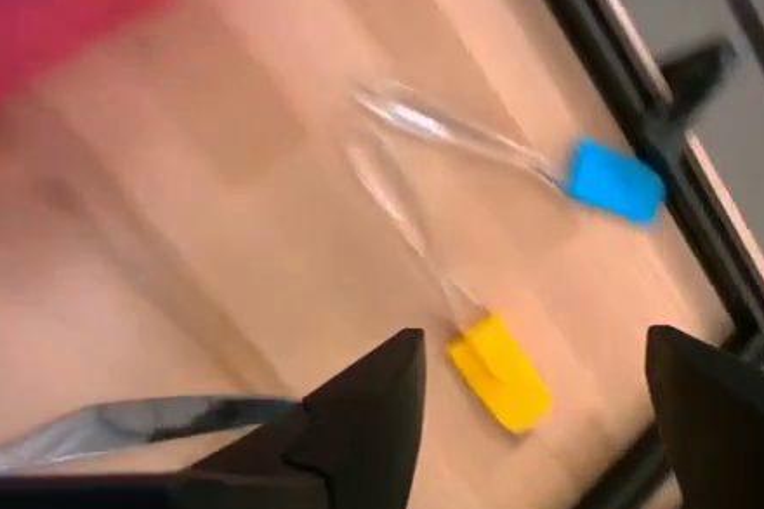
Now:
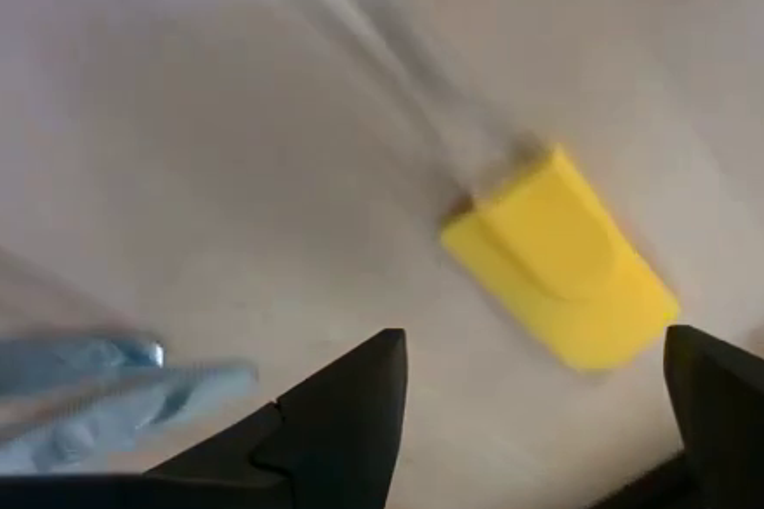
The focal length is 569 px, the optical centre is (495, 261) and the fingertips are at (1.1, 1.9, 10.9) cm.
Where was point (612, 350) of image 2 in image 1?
[525, 417]
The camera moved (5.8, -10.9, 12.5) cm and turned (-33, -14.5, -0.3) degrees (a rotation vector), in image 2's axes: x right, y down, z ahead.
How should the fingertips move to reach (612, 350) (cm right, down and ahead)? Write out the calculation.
In image 1: (525, 417)
Lens distortion: small
With the camera's turn undone = (525, 417) rotated by (33, 14.5, 0.3) degrees = (680, 78)
Parallax in y = 78 - 350 = -272 px
Pixels from centre = 78 - 261 = -183 px
Depth = (focal length * move down - pixels from centre * move ahead) / parallax = (569 * (-10.9) - (-183) * 12.5) / (-272) = (-6202.1 - (-2287.5)) / (-272) = -3914.6 / (-272) = 14.4 cm
Right of the camera = (x - centre x) * depth / focal length = (612 - 495) * 14.4 / 569 = 3.0 cm
Down from the camera = (y - centre y) * depth / focal length = (350 - 261) * 14.4 / 569 = 2.3 cm
Offset = (right, down, depth) - fingertips = (3.0, 2.3, 14.4) - (1.1, 1.9, 10.9) = (1.9, 0.4, 3.5) cm
If I closed now, would that point be between the fingertips? no
